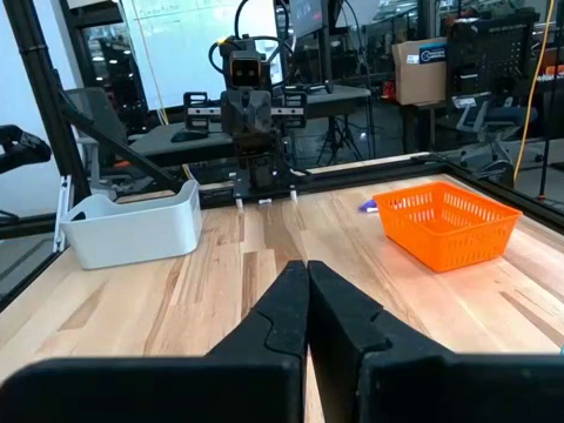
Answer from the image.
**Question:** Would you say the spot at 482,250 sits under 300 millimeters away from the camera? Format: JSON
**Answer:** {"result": false}

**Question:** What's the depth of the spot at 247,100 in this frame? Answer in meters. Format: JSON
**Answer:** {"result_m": 0.535}

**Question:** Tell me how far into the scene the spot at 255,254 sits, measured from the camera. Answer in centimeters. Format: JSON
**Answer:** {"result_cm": 54.3}

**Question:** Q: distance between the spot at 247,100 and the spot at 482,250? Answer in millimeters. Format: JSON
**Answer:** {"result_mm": 357}

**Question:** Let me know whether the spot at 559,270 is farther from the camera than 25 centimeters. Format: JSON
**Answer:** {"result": true}

